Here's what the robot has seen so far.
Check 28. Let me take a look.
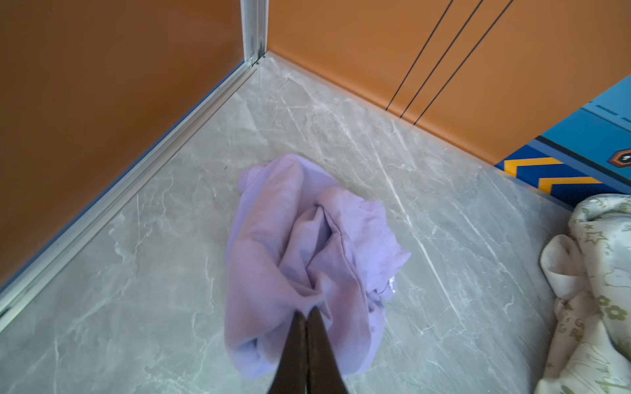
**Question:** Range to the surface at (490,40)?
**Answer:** ~359 millimetres

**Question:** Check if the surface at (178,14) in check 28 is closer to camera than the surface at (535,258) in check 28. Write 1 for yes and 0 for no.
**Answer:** 1

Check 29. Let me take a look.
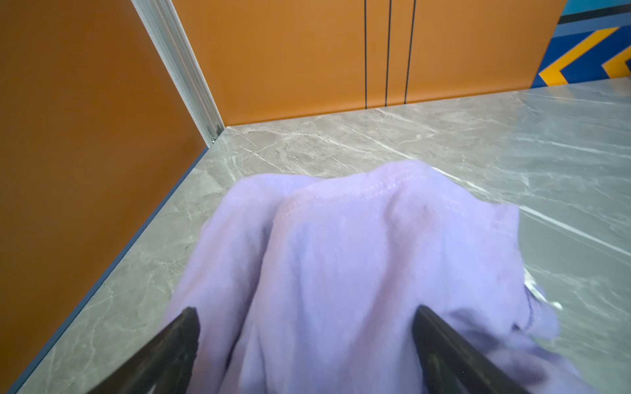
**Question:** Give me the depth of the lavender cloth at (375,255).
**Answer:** ~108 millimetres

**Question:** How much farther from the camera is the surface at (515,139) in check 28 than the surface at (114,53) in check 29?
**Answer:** 135 millimetres

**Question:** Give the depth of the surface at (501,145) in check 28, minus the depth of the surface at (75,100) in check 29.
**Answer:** 201 millimetres

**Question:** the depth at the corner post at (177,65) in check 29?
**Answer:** ~413 millimetres

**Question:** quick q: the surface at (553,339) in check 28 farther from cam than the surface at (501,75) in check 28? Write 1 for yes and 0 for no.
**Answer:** 0

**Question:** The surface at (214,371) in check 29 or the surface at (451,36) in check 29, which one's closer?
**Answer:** The surface at (214,371) in check 29

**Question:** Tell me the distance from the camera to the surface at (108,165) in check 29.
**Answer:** ~308 millimetres

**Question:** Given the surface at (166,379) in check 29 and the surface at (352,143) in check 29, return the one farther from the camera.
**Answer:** The surface at (352,143) in check 29

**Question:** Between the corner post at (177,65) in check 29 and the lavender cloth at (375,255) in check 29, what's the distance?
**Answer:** ~484 millimetres

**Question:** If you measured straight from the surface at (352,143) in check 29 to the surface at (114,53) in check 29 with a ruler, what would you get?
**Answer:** ~366 millimetres

